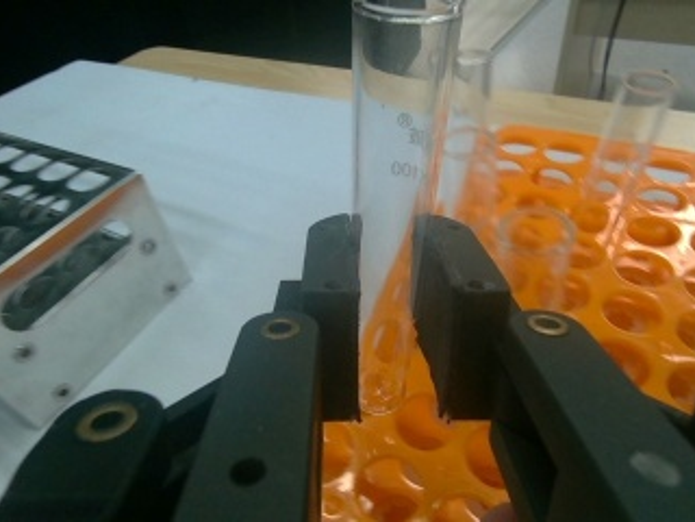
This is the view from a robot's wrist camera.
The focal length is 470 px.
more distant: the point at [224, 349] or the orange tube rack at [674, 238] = the point at [224, 349]
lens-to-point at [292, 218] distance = 299mm
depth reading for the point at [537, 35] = 2145mm
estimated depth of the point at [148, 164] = 369mm
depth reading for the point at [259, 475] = 50mm
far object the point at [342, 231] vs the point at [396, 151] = the point at [342, 231]
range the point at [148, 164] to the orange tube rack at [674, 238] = 346mm
